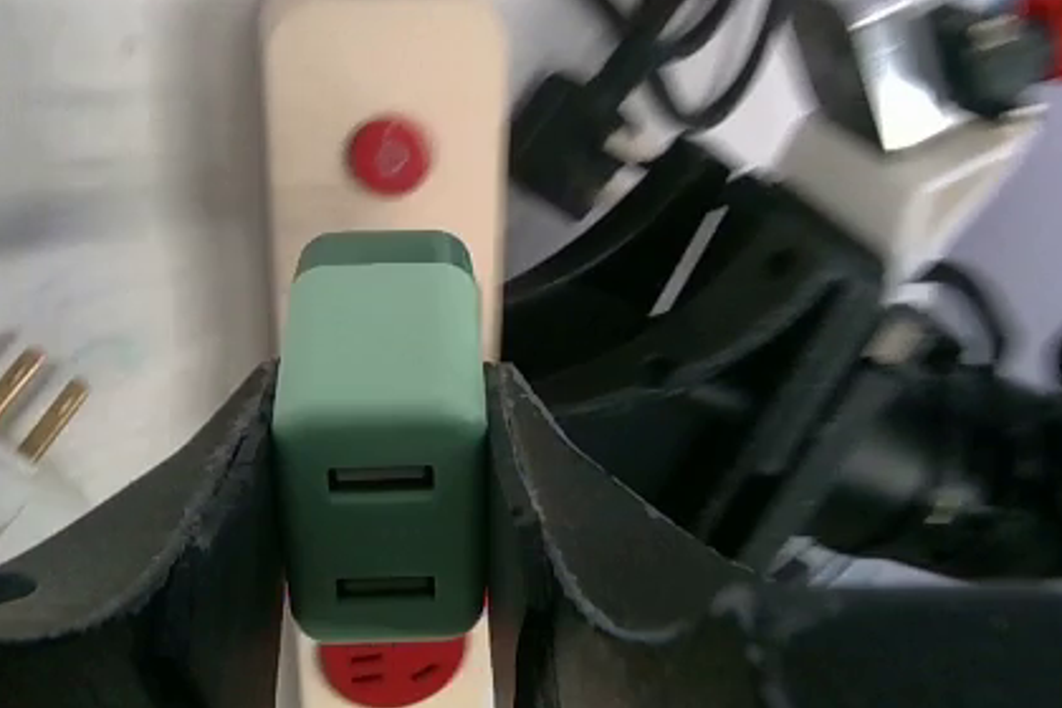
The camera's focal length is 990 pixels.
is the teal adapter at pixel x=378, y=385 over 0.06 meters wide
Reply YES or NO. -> NO
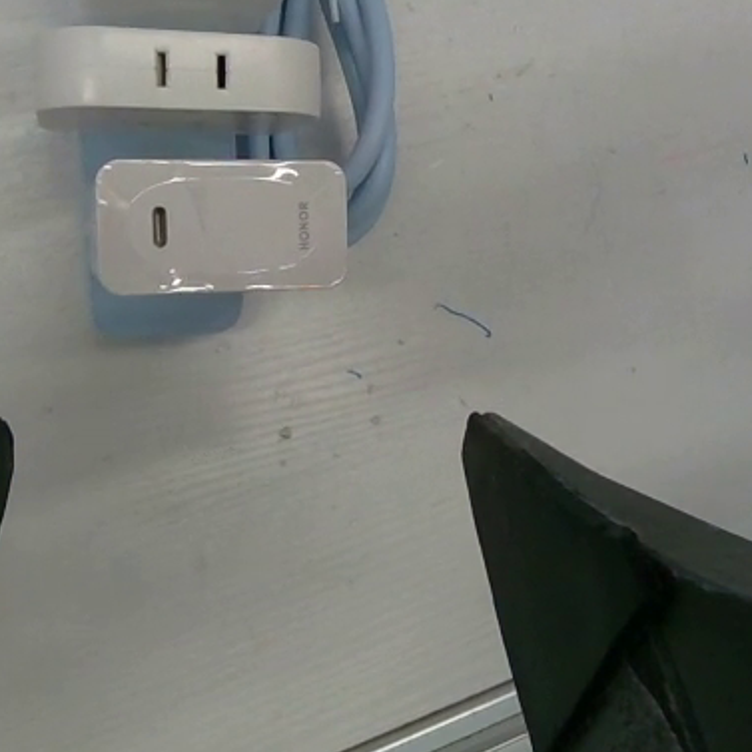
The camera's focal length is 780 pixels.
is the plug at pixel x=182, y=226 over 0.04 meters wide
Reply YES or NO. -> NO
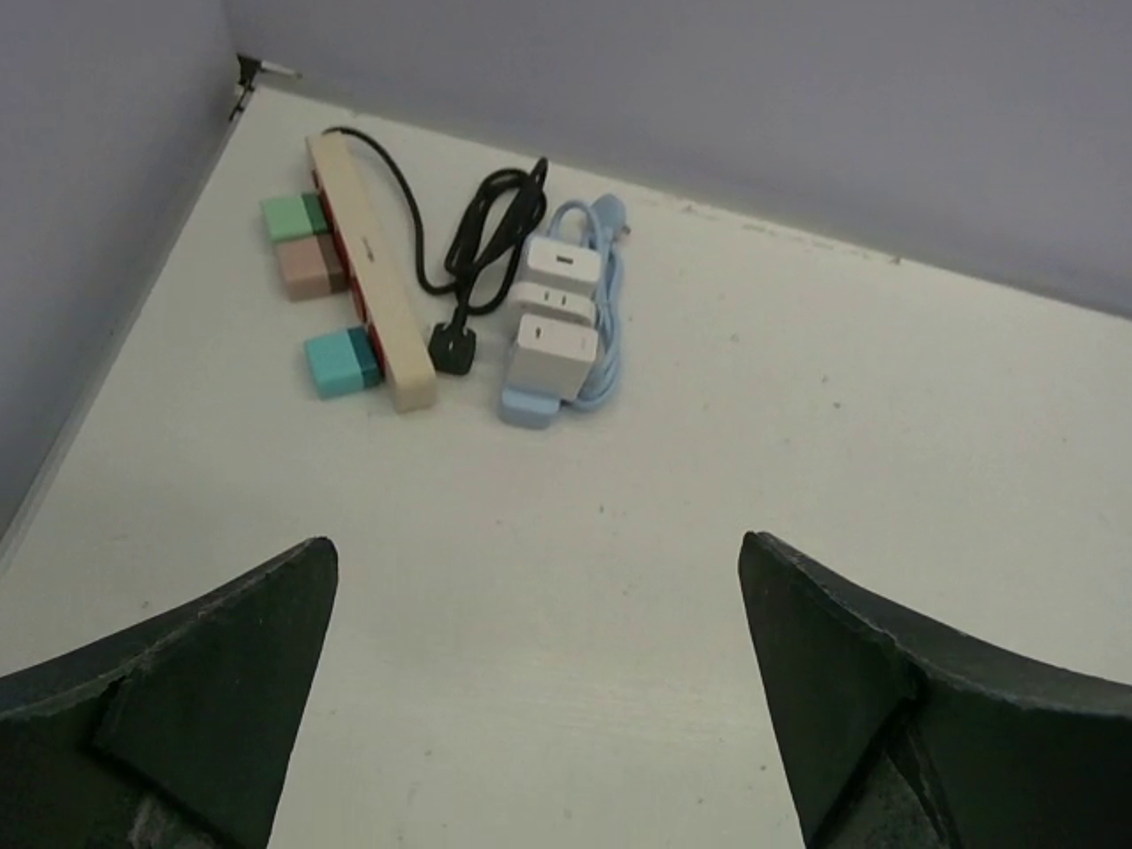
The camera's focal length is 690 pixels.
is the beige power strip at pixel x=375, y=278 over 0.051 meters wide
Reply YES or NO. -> NO
